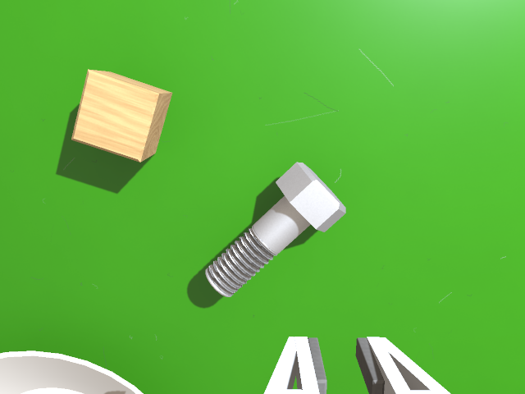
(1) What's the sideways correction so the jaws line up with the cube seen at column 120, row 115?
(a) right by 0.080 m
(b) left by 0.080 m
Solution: b
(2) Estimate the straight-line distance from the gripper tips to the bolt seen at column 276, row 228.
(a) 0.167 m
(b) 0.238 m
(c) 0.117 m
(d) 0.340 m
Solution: c
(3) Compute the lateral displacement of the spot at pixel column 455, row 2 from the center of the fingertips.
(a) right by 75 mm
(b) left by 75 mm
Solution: a
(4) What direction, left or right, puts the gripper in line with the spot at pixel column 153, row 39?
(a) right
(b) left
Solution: b
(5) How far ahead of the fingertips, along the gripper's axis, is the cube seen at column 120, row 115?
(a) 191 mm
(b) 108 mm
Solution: b
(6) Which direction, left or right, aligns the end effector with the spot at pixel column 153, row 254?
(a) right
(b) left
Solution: b
